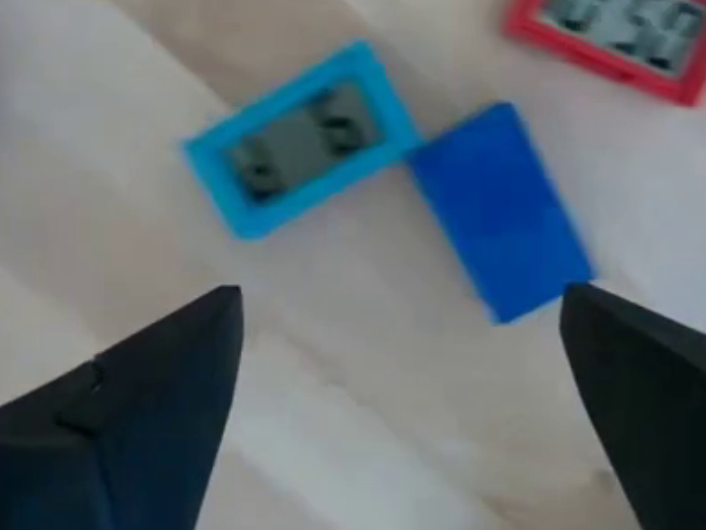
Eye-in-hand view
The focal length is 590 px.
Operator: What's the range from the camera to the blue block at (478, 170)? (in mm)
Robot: About 179 mm
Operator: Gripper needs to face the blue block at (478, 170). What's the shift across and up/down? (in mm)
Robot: Right 27 mm and up 5 mm
